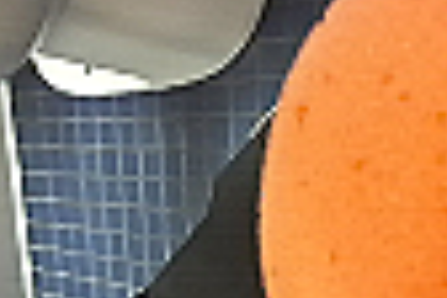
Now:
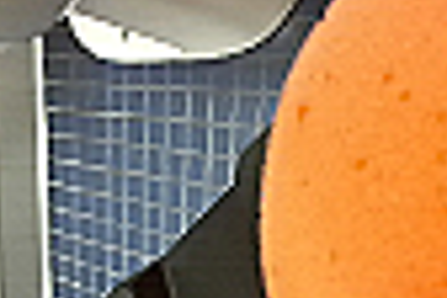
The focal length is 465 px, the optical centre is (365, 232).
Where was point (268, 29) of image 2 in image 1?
[233, 51]
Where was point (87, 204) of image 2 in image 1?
[68, 242]
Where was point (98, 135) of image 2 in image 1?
[72, 172]
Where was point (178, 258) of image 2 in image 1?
[163, 285]
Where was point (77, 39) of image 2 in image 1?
[44, 81]
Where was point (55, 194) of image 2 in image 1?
[35, 235]
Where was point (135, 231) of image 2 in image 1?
[119, 264]
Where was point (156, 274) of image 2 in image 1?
out of view
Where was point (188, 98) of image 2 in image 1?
[160, 128]
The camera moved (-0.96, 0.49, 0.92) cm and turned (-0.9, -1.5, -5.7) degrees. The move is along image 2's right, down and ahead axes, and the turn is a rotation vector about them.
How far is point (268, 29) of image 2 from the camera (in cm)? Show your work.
Match in image 1: (233, 51)
Lens distortion: small
With the camera's turn undone = (233, 51) rotated by (0.9, 1.5, 5.7) degrees = (264, 32)
Shift in x = 264 - 268 = -4 px, too small to triangulate
Depth: about 67.8 cm
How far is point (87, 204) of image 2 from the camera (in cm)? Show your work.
Match in image 1: (68, 242)
Lens distortion: small
With the camera's turn undone = (68, 242) rotated by (0.9, 1.5, 5.7) degrees = (86, 206)
Shift in y = 206 - 204 = 2 px, too small to triangulate
Depth: about 96.4 cm
